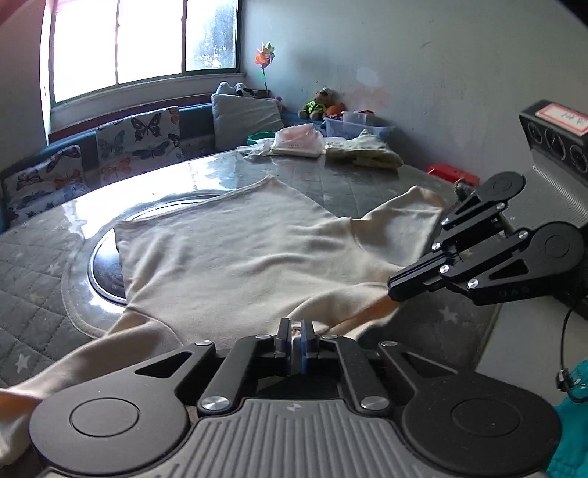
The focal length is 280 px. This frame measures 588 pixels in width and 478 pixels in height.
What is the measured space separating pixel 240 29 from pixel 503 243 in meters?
3.590

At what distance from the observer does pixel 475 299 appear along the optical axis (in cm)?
14.1

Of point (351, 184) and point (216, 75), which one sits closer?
point (351, 184)

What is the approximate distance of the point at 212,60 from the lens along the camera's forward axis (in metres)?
2.431

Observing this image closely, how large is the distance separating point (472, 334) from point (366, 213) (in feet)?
0.824

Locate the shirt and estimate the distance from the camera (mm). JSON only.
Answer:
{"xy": [235, 254], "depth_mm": 306}

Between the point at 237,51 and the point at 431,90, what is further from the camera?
the point at 237,51

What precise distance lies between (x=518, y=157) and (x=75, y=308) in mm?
1944

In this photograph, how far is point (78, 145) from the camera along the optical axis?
4.266ft

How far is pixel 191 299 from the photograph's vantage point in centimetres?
24.0

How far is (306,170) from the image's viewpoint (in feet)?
1.905

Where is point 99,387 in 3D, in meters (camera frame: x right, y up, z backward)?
(-0.055, -0.037, -0.056)

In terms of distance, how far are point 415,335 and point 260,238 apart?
0.690 feet

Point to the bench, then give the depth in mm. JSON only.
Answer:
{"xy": [199, 127], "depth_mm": 1891}

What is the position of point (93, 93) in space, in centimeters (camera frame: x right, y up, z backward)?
(-196.1, 157.7, -173.9)

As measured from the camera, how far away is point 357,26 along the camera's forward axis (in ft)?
4.951

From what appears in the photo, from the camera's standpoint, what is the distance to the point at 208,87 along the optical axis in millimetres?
2471

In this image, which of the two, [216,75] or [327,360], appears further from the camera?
[216,75]

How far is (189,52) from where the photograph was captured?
7.259ft
